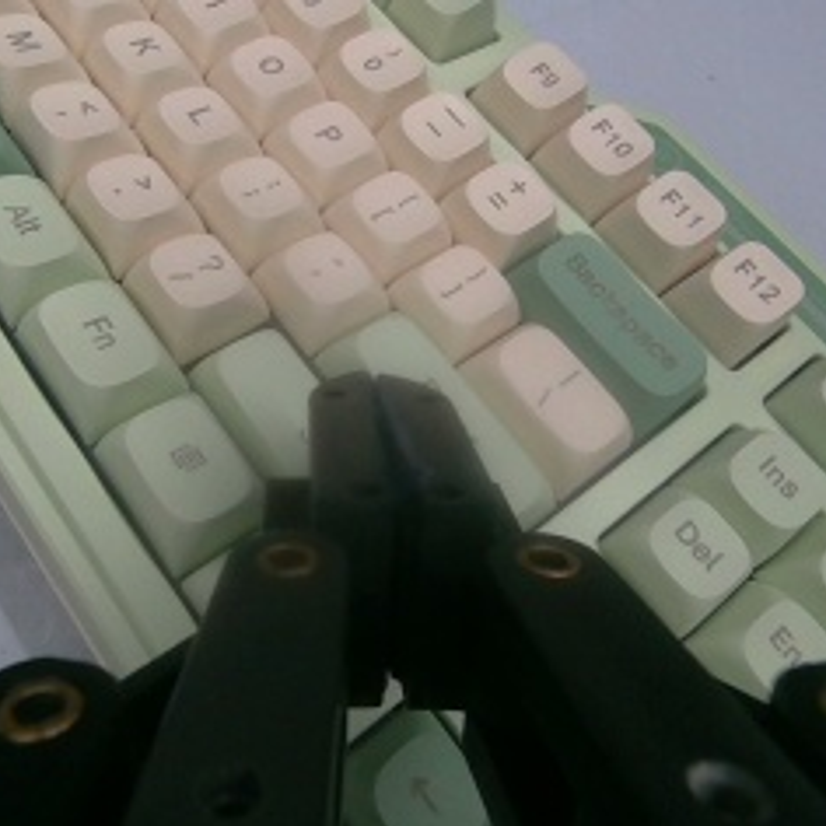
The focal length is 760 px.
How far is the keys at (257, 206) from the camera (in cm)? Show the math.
Physical size ≈ 1.5 cm
Edge pixels: (222, 230), (292, 183)
Size in pixels = √((292 − 222)² + (230 − 183)²) = 84 px
Distance = focal length × physical size / size in pixels = 760 × 1.5 / 84 = 13.6 cm
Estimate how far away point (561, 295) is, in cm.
12.9
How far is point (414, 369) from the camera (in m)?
0.12
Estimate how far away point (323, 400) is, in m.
0.10
